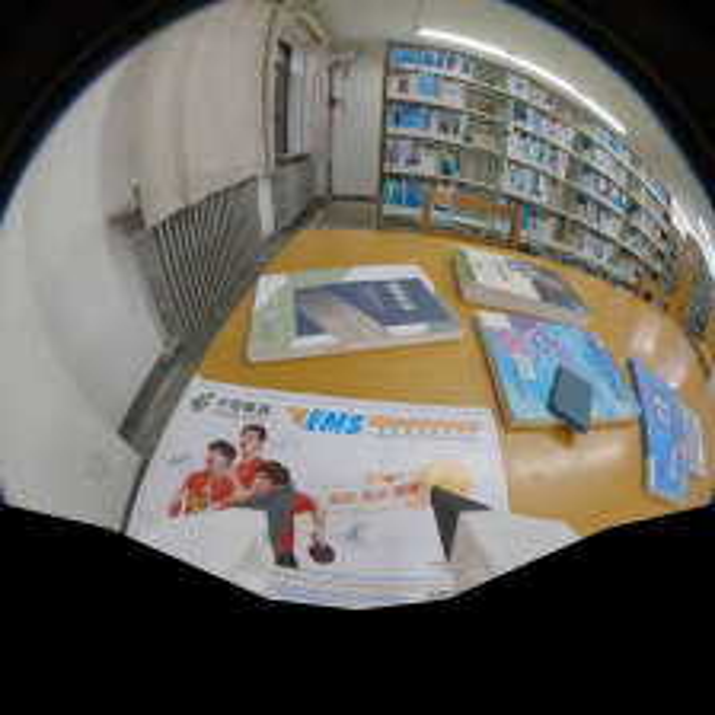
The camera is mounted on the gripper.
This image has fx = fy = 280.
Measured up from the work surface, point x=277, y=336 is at 1.5 cm.
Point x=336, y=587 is 0.0 cm above the work surface.
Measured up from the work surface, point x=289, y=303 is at 1.6 cm.
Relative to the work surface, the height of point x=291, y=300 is 1.6 cm.
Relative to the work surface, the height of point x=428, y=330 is 1.6 cm.
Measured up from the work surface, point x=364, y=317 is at 1.5 cm.
